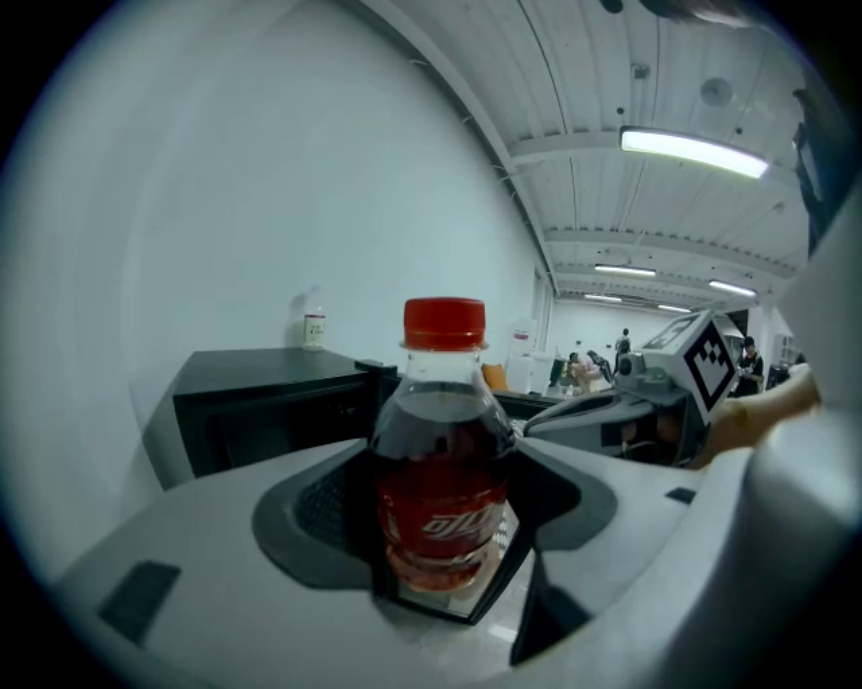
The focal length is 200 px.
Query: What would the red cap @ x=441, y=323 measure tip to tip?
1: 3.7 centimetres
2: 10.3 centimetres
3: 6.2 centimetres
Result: 1: 3.7 centimetres
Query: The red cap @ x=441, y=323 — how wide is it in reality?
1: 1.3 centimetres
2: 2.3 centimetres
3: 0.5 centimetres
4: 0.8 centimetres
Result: 2: 2.3 centimetres
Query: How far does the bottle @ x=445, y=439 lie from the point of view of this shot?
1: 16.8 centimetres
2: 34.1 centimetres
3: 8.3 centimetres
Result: 3: 8.3 centimetres
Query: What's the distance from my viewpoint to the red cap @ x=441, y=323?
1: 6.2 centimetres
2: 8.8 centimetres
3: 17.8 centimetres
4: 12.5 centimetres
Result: 2: 8.8 centimetres
